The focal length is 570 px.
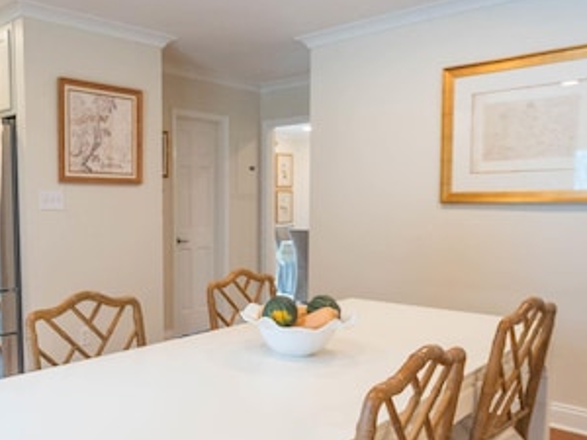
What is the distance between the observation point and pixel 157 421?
3.69ft

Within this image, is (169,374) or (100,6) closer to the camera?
(169,374)

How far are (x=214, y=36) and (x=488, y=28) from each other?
5.47 feet

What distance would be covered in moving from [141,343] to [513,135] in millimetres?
2311

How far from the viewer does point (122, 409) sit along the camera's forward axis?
46.4 inches

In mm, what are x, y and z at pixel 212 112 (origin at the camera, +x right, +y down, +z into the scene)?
(-765, -958, 5116)

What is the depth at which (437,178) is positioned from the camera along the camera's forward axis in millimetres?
3534

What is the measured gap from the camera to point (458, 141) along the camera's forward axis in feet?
11.3

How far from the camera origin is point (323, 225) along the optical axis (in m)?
3.96

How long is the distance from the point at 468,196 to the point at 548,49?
0.82 meters

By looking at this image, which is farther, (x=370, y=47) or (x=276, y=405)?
(x=370, y=47)

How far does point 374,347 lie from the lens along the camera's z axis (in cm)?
184

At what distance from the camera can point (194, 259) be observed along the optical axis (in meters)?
5.10

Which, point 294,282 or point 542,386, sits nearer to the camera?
point 542,386

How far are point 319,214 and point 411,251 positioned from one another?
0.68 metres

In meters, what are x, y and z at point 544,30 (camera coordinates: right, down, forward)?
(1.23, -0.95, 3.22)

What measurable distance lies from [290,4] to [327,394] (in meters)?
2.56

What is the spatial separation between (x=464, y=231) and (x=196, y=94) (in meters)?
2.64

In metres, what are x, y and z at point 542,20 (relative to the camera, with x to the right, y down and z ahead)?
(1.23, -1.01, 3.23)

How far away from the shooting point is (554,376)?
326cm

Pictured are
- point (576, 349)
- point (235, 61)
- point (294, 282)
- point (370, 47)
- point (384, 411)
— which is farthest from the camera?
point (294, 282)

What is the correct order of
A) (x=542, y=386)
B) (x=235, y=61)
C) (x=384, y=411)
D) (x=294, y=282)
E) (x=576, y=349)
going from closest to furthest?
(x=384, y=411) < (x=542, y=386) < (x=576, y=349) < (x=235, y=61) < (x=294, y=282)

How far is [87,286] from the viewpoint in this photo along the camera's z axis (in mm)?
3447
